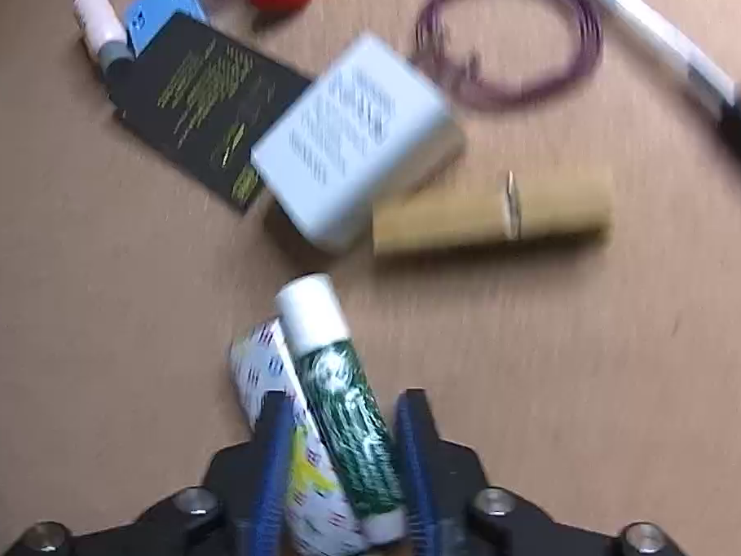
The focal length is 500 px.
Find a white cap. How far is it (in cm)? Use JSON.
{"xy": [310, 315], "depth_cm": 12.8}
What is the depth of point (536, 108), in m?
0.121
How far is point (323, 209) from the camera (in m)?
0.121
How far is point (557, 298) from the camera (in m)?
0.114
